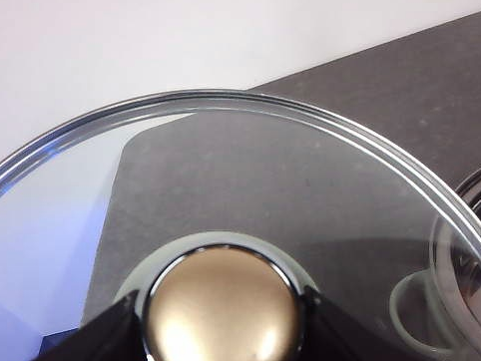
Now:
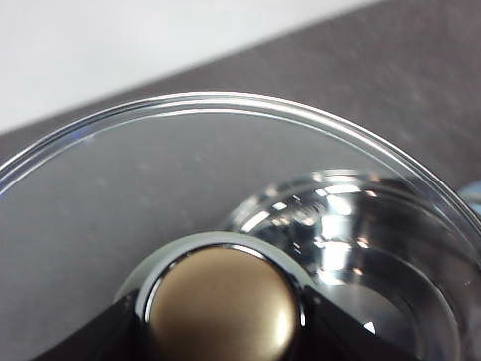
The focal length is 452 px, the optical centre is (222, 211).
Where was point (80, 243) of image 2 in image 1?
[292, 194]
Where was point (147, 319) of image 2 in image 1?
moved
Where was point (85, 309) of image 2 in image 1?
[293, 252]
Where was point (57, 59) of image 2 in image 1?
[288, 21]
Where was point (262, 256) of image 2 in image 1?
moved
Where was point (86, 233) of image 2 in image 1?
[298, 186]
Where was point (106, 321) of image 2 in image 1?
on the gripper
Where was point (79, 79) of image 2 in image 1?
[305, 41]
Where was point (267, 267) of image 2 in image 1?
moved
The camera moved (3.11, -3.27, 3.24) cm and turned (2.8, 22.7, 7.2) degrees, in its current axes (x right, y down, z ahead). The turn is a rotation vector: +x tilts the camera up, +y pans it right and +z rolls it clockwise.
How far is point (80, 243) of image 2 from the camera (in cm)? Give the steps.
Same point in image 1: (292, 194)
Lens distortion: small
With the camera's turn undone = (292, 194) rotated by (-2.8, -22.7, -7.2) degrees = (109, 219)
Shift in x = 109 − 80 = 29 px
Pixels from centre = 109 − 222 = -113 px
Depth = (focal length × move right − pixels from centre × move ahead) / shift = (452 × 3.11 − (-113) × 3.24) / 29 = (1405.72 − (-366.12)) / 29 = 1771.84 / 29 = 61.1 cm
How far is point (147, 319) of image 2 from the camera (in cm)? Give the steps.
Same point in image 1: it moved, so can't triangulate
Depth ≈ 10.8 cm
